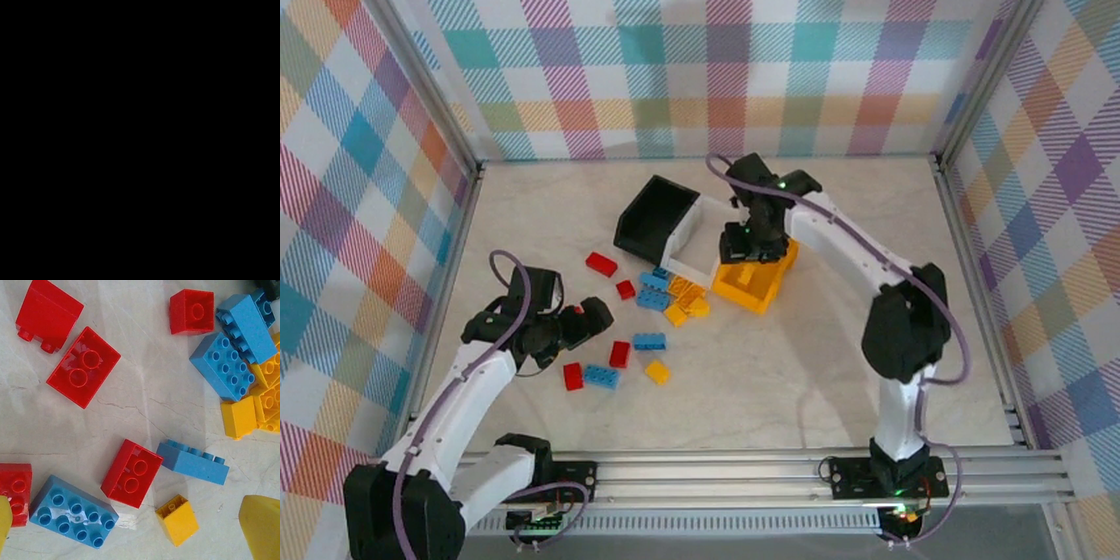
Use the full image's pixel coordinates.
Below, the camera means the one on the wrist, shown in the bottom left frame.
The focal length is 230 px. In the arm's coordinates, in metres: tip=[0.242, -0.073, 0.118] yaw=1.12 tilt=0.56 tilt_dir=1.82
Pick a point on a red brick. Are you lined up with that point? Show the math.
Red brick: pixel (132, 473)
Going straight down, the gripper lands at: (69, 452)
Offset right in the picture ≈ 0.047 m
Offset up in the picture ≈ -0.018 m
Picture right, in the arm's axes = (cos(yaw), sin(yaw)) = (cos(1.12), sin(1.12)) = (0.436, 0.900)
Picture up, in the arm's axes = (-sin(yaw), cos(yaw)) = (-0.900, 0.436)
Move = offset right * picture right + offset up * picture up = 0.047 * (0.436, 0.900) + (-0.018) * (-0.900, 0.436) = (0.037, 0.034) m
New position = tip + move = (0.242, -0.073) + (0.037, 0.034) = (0.279, -0.039) m
Distance to move = sqrt(0.037^2 + 0.034^2) = 0.050 m
Lined up (within 0.02 m)? 0.050 >= 0.02, so no
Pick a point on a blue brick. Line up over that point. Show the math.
Blue brick: pixel (73, 510)
Going straight down, the gripper lands at: (69, 452)
Offset right in the picture ≈ -0.003 m
Offset up in the picture ≈ -0.039 m
Picture right, in the arm's axes = (cos(yaw), sin(yaw)) = (cos(1.12), sin(1.12)) = (0.436, 0.900)
Picture up, in the arm's axes = (-sin(yaw), cos(yaw)) = (-0.900, 0.436)
Move = offset right * picture right + offset up * picture up = -0.003 * (0.436, 0.900) + (-0.039) * (-0.900, 0.436) = (0.034, -0.020) m
New position = tip + move = (0.242, -0.073) + (0.034, -0.020) = (0.276, -0.093) m
Distance to move = sqrt(0.034^2 + (-0.020)^2) = 0.039 m
Already lined up (within 0.02 m)? 0.039 >= 0.02, so no
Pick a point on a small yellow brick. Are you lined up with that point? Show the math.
Small yellow brick: pixel (177, 519)
Going straight down, the gripper lands at: (69, 452)
Offset right in the picture ≈ 0.097 m
Offset up in the picture ≈ -0.074 m
Picture right, in the arm's axes = (cos(yaw), sin(yaw)) = (cos(1.12), sin(1.12)) = (0.436, 0.900)
Picture up, in the arm's axes = (-sin(yaw), cos(yaw)) = (-0.900, 0.436)
Move = offset right * picture right + offset up * picture up = 0.097 * (0.436, 0.900) + (-0.074) * (-0.900, 0.436) = (0.109, 0.055) m
New position = tip + move = (0.242, -0.073) + (0.109, 0.055) = (0.351, -0.018) m
Distance to move = sqrt(0.109^2 + 0.055^2) = 0.122 m
Lined up (within 0.02 m)? 0.122 >= 0.02, so no
